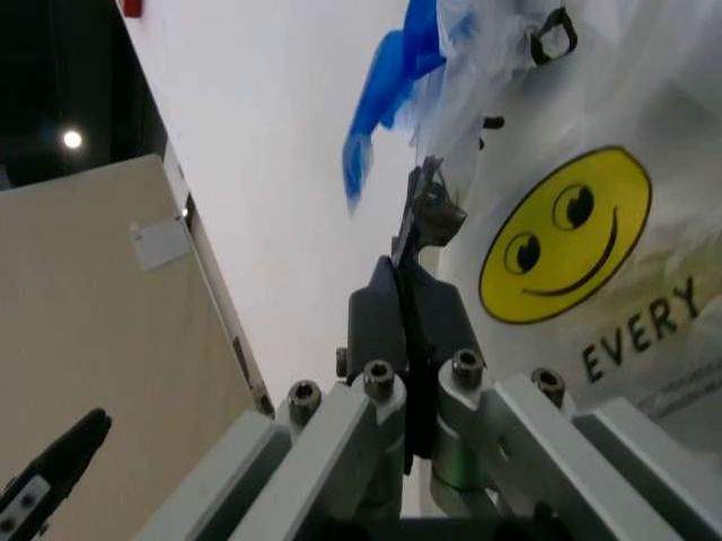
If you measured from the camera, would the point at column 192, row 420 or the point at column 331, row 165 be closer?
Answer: The point at column 331, row 165.
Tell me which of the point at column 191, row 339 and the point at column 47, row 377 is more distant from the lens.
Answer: The point at column 191, row 339.
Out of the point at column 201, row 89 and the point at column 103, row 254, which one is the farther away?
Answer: The point at column 103, row 254.
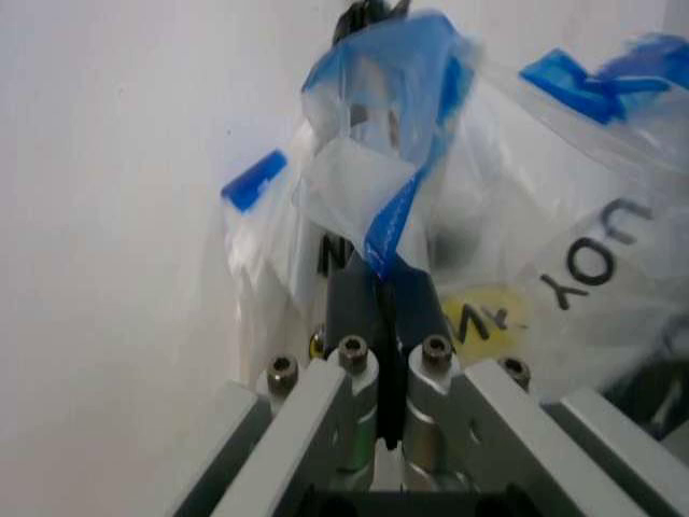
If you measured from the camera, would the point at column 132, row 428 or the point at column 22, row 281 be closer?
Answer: The point at column 22, row 281.
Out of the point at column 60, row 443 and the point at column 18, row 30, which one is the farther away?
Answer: The point at column 60, row 443.
